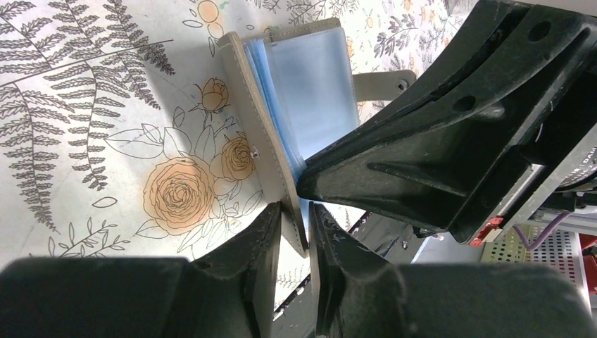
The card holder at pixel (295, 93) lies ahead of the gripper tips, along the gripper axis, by 82 mm.
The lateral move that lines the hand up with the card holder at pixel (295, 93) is 1 mm to the left.
